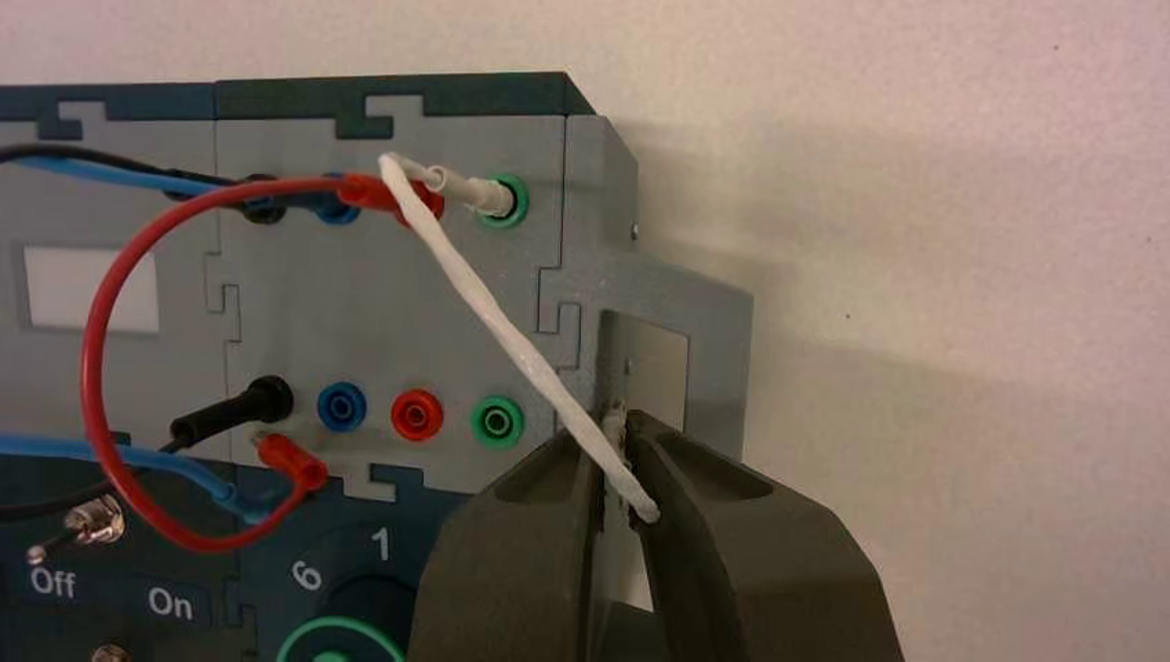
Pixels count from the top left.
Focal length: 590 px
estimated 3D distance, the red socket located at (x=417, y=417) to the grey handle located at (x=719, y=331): 3 in
